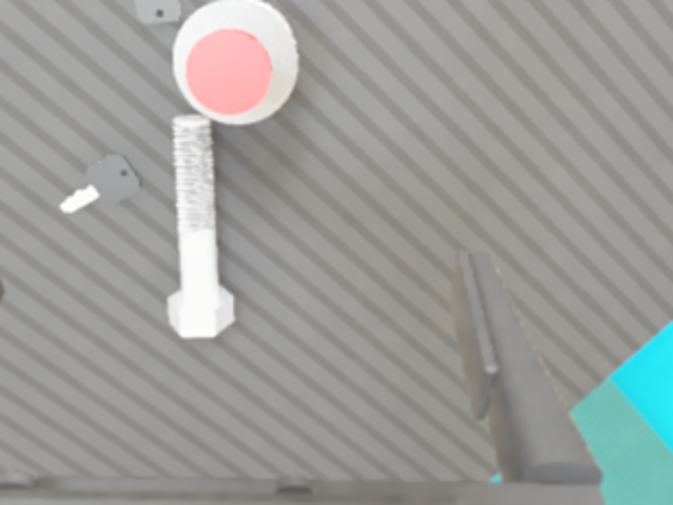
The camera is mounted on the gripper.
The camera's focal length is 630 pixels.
Could you check which is nearer to the camera, the point at 255,453 or the point at 623,403?
Answer: The point at 255,453
Work out how far the bolt at 197,236 is from the bottle at 236,59. Use cm.
Answer: About 14.1 centimeters
How far away does the bottle at 236,59 sit from the point where this was shot (cm)?
Answer: About 21.4 centimeters
